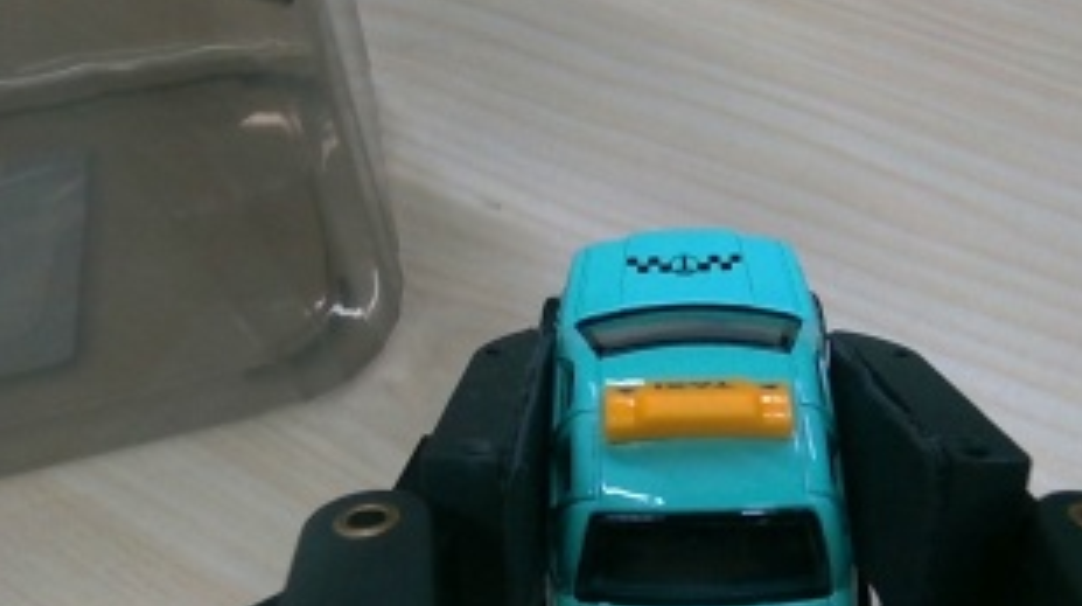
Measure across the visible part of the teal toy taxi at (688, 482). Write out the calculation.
Physical size ≈ 3.0 cm
Edge pixels: (552, 485), (839, 479)
Apparent size = √((839 − 552)² + (485 − 479)²) = 287 px
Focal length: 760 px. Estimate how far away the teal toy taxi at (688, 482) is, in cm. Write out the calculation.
Depth = focal length × physical size / apparent size = 760 × 3.0 / 287 = 7.9 cm
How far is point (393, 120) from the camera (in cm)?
22.1
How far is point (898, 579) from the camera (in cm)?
7.5
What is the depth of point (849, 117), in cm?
22.7
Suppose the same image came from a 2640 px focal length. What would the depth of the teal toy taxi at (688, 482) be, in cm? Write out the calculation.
Depth = focal length × physical size / apparent size = 2640 × 3.0 / 287 = 27.6 cm
